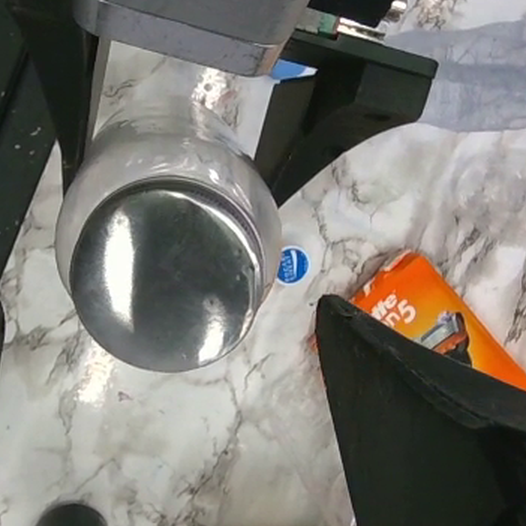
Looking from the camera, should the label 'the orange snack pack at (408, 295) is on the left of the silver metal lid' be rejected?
Yes
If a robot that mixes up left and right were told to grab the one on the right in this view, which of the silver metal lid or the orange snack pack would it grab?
The silver metal lid
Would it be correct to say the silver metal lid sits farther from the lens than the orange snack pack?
No
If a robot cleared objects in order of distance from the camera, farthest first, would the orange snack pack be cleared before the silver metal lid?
Yes
